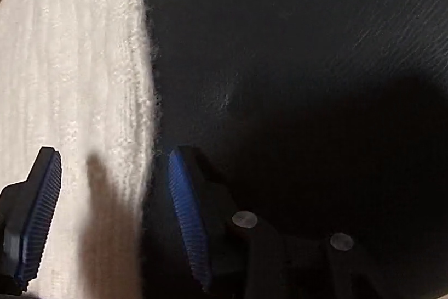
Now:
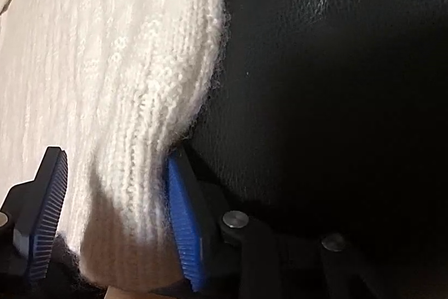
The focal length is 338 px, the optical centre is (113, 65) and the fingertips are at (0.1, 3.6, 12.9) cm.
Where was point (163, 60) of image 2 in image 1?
[107, 142]
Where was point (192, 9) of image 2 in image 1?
[125, 97]
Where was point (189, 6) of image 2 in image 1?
[123, 95]
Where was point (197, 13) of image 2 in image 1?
[130, 99]
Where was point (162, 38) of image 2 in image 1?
[103, 124]
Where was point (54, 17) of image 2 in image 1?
[3, 92]
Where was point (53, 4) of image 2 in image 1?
[2, 78]
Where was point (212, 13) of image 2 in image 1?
[144, 97]
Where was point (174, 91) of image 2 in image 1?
[119, 165]
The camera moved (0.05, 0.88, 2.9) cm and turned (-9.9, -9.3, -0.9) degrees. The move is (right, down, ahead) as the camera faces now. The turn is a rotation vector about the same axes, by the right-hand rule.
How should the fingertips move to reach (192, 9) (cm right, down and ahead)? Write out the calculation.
In image 1: (125, 97)
Lens distortion: small
Corrected for the turn = (125, 97) rotated by (9.9, 9.3, 0.9) degrees = (181, 39)
Shift in y = 39 - 9 = 30 px
Pixels from centre = 39 - 65 = -26 px
Depth = (focal length · move down - pixels from centre · move ahead) / shift = (338 · 0.88 - (-26) · 2.9) / 30 = (297.44 - (-75.4)) / 30 = 372.84 / 30 = 12.4 cm
Right of the camera = (x - centre x) · depth / focal length = (192 - 113) · 12.4 / 338 = 2.9 cm
Down from the camera = (y - centre y) · depth / focal length = (9 - 65) · 12.4 / 338 = -2.1 cm
From the fingertips = (right, down, depth) - fingertips = (2.9, -2.1, 12.4) - (0.1, 3.6, 12.9) = (2.8, -5.7, -0.5) cm
Would the fingertips close on that exact spot? no
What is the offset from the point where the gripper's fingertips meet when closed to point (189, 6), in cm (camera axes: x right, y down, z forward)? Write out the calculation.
In image 1: (123, 95)
Lens distortion: small
Corrected for the turn = (123, 95) rotated by (9.9, 9.3, 0.9) degrees = (179, 37)
Shift in y = 37 - 6 = 31 px
Pixels from centre = 37 - 65 = -28 px
Depth = (focal length · move down - pixels from centre · move ahead) / shift = (338 · 0.88 - (-28) · 2.9) / 31 = (297.44 - (-81.2)) / 31 = 378.64 / 31 = 12.2 cm
Right of the camera = (x - centre x) · depth / focal length = (189 - 113) · 12.2 / 338 = 2.7 cm
Down from the camera = (y - centre y) · depth / focal length = (6 - 65) · 12.2 / 338 = -2.1 cm
From the fingertips = (right, down, depth) - fingertips = (2.7, -2.1, 12.2) - (0.1, 3.6, 12.9) = (2.6, -5.7, -0.7) cm
Would the fingertips close on that exact spot? no
